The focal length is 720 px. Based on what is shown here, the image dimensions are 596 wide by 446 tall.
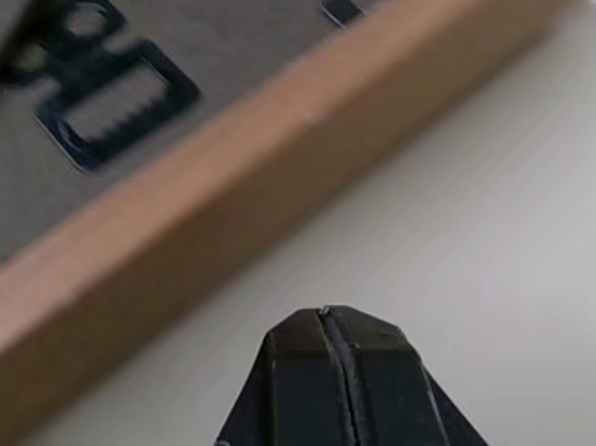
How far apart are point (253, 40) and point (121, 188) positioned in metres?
0.037

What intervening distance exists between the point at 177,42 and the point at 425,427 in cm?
8.0

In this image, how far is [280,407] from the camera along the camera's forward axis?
0.223 ft

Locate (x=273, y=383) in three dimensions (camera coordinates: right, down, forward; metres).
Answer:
(-0.002, 0.016, 0.070)

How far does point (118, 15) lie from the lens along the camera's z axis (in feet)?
0.407

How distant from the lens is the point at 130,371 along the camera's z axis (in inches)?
4.30

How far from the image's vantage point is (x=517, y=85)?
0.137m

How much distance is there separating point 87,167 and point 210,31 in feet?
0.106

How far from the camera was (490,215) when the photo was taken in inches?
4.85

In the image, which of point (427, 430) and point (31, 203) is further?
point (31, 203)

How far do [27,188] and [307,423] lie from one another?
0.062 m

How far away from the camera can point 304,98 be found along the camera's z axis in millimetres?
105

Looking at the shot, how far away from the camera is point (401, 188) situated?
0.126 metres

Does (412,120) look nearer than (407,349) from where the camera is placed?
No

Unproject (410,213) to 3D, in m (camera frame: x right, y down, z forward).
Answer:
(0.019, -0.001, 0.124)

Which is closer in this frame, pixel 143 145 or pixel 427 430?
pixel 427 430

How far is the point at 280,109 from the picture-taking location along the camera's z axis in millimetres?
105

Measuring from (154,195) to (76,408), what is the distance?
3.6 cm

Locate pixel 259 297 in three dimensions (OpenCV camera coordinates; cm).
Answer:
(-0.6, 1.2, 11.6)

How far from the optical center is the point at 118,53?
4.71 inches

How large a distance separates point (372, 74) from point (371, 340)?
0.151 ft
